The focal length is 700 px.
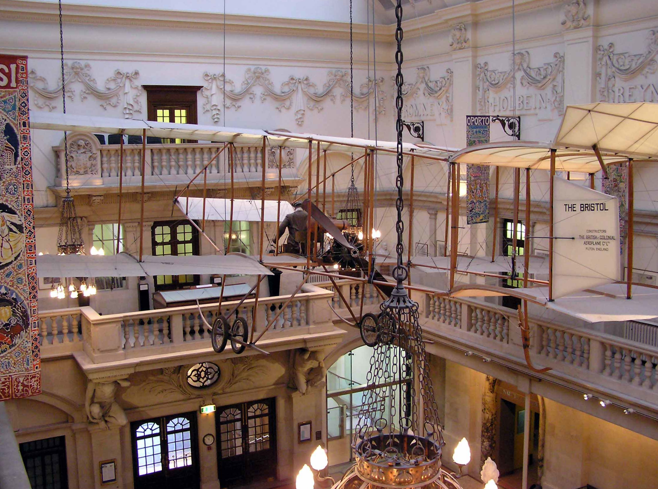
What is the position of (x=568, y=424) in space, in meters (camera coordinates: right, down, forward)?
(4.37, 3.29, 12.70)

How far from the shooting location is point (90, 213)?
14.8 metres

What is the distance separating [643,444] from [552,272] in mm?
6881

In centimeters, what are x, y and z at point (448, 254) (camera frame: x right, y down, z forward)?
(246, 21, 1432)

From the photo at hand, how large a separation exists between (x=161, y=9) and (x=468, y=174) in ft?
27.0

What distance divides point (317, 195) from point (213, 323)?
3289 mm

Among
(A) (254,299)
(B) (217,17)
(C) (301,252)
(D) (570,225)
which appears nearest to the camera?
(D) (570,225)

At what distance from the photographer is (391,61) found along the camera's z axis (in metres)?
18.8

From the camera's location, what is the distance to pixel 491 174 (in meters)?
15.6

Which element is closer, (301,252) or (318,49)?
(301,252)

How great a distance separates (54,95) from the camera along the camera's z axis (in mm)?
14961

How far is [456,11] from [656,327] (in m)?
8.56

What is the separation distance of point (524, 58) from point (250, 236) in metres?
7.28

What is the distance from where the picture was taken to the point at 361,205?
59.3 feet

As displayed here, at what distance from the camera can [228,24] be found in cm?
1644

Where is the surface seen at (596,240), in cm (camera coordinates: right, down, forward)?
(239, -3, 622)

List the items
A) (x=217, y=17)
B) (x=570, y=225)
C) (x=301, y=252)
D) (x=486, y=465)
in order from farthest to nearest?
(x=217, y=17), (x=301, y=252), (x=486, y=465), (x=570, y=225)

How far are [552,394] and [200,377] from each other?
6.88 meters

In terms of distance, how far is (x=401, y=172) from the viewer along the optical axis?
181 inches

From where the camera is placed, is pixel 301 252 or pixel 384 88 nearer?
pixel 301 252

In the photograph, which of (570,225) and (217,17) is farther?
(217,17)

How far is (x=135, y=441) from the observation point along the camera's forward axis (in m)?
13.8

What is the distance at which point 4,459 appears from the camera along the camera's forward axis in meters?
4.70
